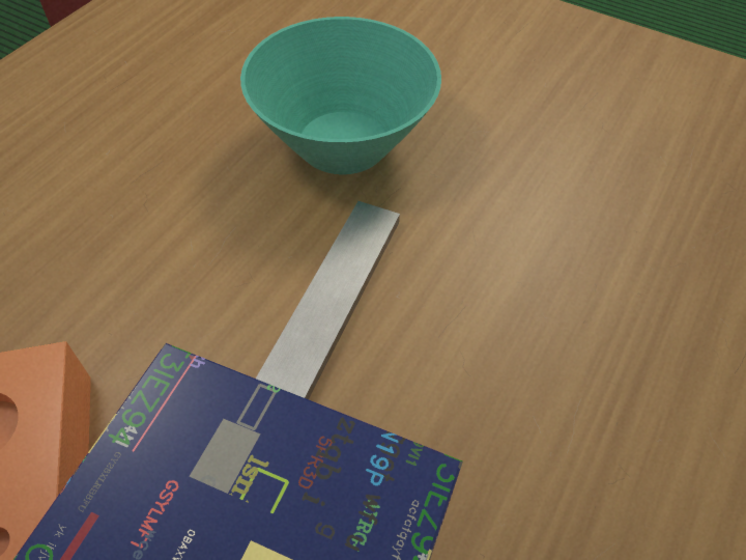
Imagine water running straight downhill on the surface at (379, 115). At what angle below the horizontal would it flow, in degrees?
58 degrees

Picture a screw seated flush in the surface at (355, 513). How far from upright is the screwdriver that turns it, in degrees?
0 degrees

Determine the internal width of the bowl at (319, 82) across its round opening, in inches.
5 inches

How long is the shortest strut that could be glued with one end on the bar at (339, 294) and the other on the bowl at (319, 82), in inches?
1 inch

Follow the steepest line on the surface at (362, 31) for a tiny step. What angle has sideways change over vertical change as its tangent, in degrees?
25 degrees

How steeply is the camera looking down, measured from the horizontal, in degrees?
54 degrees

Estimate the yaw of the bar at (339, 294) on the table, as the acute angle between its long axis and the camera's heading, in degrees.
21 degrees

